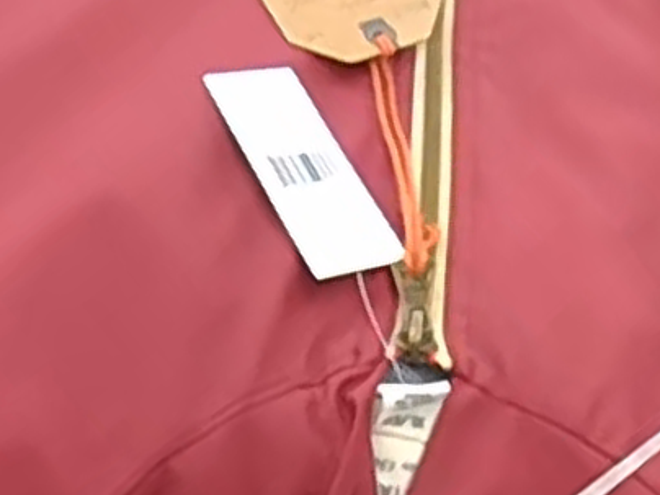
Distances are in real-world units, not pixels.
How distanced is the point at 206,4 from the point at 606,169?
14.8 cm

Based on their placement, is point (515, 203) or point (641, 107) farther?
point (641, 107)

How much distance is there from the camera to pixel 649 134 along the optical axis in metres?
0.374

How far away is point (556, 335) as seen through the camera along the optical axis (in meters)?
0.313

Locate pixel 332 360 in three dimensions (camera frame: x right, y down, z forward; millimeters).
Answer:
(1, 31, 303)

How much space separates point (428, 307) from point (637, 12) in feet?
0.589

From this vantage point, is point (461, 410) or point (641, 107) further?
point (641, 107)

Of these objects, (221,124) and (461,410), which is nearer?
(461,410)

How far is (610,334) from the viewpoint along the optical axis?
31.3cm

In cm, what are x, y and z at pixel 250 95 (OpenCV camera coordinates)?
(-2.5, -4.8, 34.8)

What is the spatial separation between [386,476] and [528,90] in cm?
15.4

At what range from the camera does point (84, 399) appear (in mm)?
293

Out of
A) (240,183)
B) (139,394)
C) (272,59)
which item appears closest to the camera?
(139,394)

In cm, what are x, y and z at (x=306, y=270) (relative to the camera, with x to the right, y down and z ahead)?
(-0.7, 0.7, 31.2)

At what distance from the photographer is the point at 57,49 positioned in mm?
354

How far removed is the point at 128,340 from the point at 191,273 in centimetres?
2.6

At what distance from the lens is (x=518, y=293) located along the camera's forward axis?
0.321 m

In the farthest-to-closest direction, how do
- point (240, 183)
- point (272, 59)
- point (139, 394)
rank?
point (272, 59), point (240, 183), point (139, 394)

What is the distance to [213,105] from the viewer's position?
0.341 m

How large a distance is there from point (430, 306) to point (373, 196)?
0.139 feet

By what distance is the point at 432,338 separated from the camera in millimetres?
305

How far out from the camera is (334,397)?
0.298m
